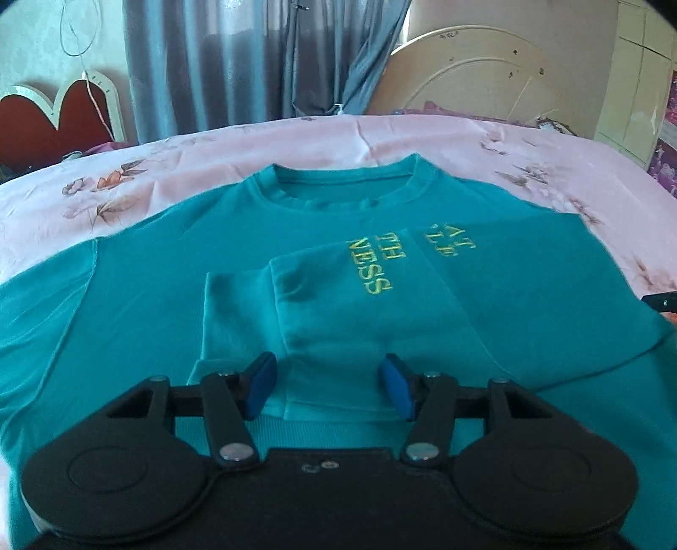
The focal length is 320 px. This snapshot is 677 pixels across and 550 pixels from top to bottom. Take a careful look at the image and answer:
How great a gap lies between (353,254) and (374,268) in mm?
19

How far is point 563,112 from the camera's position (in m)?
1.522

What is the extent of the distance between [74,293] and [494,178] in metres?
0.459

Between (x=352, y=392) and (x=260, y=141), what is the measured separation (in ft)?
1.125

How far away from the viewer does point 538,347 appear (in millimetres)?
162

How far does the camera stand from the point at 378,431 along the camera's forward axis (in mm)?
131

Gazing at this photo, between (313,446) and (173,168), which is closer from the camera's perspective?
(313,446)

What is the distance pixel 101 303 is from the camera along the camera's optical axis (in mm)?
174

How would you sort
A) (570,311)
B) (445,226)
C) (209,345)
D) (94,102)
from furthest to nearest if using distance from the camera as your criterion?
(94,102), (445,226), (570,311), (209,345)

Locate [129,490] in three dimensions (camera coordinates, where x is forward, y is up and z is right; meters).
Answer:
(0.042, -0.040, -0.039)

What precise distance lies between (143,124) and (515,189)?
1.544 metres

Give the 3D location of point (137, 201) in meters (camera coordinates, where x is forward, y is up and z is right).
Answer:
(0.265, 0.085, -0.194)

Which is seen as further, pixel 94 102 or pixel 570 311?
pixel 94 102

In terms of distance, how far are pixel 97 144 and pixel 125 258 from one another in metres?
1.539

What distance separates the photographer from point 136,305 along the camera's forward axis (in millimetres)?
177

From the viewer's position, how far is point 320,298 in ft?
0.617

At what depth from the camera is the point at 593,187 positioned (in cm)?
37.3

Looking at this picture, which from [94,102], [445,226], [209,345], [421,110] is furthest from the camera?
[421,110]

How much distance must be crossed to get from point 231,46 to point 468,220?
140.0 cm

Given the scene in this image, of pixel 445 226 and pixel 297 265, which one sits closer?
pixel 297 265

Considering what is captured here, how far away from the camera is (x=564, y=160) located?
0.439 meters

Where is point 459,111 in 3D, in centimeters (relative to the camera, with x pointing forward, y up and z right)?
(148.5, 99.3, 73.4)

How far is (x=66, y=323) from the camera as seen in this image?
0.158 metres
